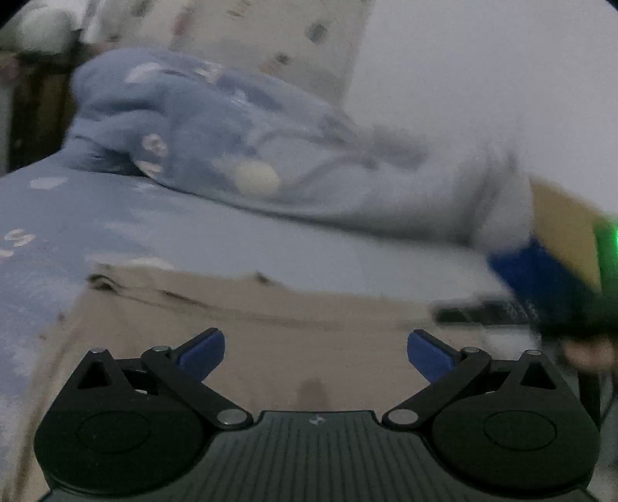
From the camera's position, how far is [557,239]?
920 millimetres

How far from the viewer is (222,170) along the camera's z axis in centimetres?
49.6

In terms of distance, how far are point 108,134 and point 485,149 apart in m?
0.986

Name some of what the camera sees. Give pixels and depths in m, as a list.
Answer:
- beige garment (270, 332): 0.272 m
- printed blue bedsheet (193, 228): 0.405 m
- bunched blue duvet (216, 139): 0.490 m
- dark blue garment (541, 267): 0.727 m

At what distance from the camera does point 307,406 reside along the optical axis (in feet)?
0.682

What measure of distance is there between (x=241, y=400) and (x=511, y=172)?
0.962m

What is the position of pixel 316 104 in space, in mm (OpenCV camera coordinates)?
(-10, -432, 700)

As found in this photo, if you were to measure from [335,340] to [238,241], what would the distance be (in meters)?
0.216

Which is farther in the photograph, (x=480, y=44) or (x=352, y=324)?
(x=480, y=44)

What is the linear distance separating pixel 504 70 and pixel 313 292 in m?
1.492

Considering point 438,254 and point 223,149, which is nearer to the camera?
point 223,149

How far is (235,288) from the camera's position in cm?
31.3

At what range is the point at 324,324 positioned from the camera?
0.305 metres

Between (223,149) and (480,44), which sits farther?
(480,44)

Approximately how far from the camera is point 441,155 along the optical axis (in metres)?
0.705

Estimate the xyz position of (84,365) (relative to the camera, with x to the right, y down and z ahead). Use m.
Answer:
(-0.077, 0.033, 0.066)

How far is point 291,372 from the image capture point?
23.6cm

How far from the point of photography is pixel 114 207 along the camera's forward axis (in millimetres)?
381
